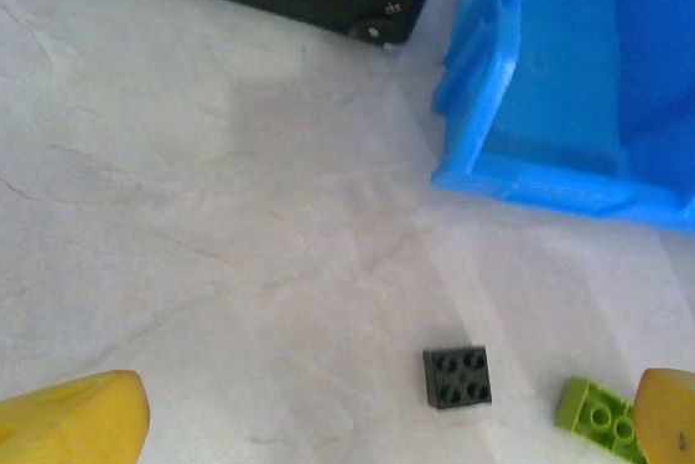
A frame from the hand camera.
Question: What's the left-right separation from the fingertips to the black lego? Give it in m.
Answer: 0.039 to the right

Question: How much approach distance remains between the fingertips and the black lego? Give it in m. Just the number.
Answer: 0.132

